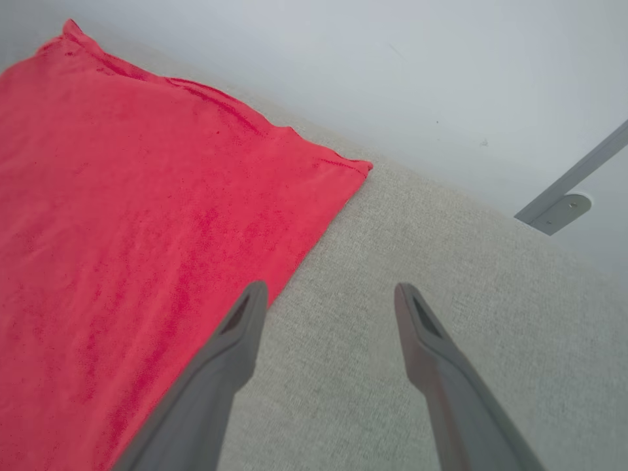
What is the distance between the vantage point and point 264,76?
1.528ft

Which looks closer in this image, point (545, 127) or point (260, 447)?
point (260, 447)

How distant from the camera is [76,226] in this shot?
23.7 centimetres

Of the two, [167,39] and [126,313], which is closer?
[126,313]

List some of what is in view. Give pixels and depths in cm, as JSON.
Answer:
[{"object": "metal rail", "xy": [608, 149], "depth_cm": 34.4}]

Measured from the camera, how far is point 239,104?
30.8 cm

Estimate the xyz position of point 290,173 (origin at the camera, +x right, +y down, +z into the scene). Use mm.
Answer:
(-21, -54, 280)

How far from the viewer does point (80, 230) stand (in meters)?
0.236

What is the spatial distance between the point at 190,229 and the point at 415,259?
176 mm

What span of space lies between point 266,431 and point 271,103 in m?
0.288

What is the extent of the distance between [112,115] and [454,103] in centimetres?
35.9

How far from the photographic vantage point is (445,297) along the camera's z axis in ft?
0.805

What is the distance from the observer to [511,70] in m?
0.320

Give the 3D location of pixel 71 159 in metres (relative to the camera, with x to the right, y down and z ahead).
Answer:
(-0.197, -0.061, 0.264)

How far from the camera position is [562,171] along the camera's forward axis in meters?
0.388

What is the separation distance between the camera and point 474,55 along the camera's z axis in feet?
1.063

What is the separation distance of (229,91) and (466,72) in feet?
0.828

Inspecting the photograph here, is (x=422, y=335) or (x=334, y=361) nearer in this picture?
(x=422, y=335)
